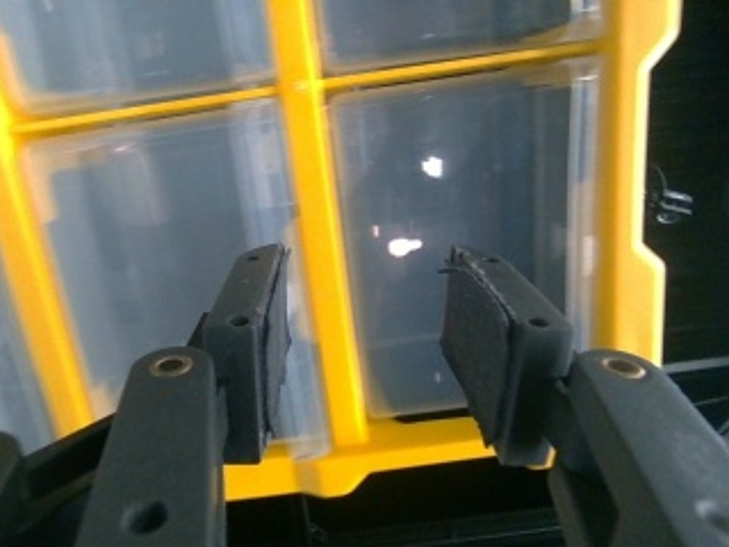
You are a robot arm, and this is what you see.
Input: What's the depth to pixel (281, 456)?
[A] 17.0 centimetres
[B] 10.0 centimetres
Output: [A]
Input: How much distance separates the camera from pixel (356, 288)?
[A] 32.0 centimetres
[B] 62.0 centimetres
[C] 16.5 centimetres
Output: [C]
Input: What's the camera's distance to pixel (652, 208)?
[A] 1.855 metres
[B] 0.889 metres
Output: [A]
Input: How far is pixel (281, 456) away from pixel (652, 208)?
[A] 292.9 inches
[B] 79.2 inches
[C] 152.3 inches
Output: [B]
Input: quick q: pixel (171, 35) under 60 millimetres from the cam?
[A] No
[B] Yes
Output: [A]
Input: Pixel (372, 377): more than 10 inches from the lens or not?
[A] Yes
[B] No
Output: [B]
